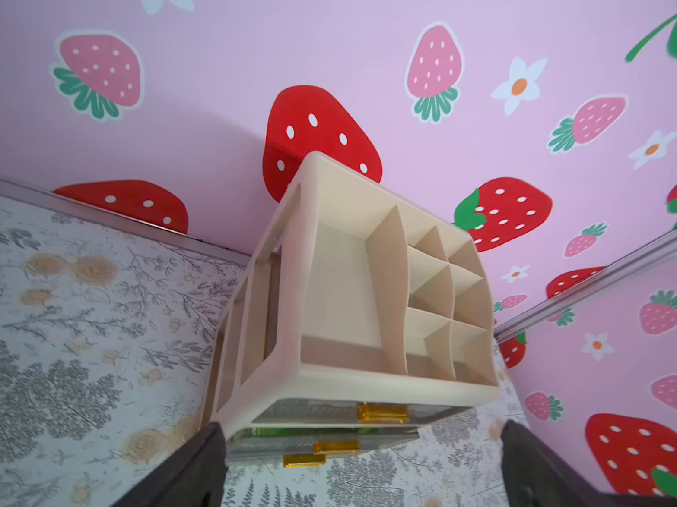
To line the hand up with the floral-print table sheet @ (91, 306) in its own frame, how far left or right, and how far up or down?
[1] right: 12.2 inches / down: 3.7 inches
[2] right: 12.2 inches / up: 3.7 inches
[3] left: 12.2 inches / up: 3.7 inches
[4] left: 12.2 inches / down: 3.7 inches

[4]

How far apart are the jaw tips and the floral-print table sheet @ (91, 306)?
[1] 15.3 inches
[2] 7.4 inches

[1]

